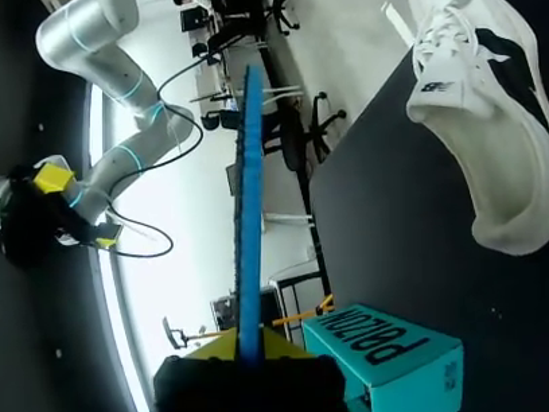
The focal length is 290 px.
| depth reading for the spot at <62, 348> (feet) | 7.7 |
| Distance (the spot at <199, 88>, the spot at <283, 269>) (feet) | 8.2 |
| Euclidean distance the spot at <377, 112> to the spot at <62, 348> (feet) | 12.2 |
| the spot at <199, 88> depth (from camera) (feet) | 10.9 |
| more distant: the spot at <377, 112> or the spot at <339, 92> | spot at <339, 92> |
| estimated depth of the spot at <285, 7> (feet) | 8.6 |
| range the spot at <277, 300> to the spot at <339, 92> (feet) | 6.5 |
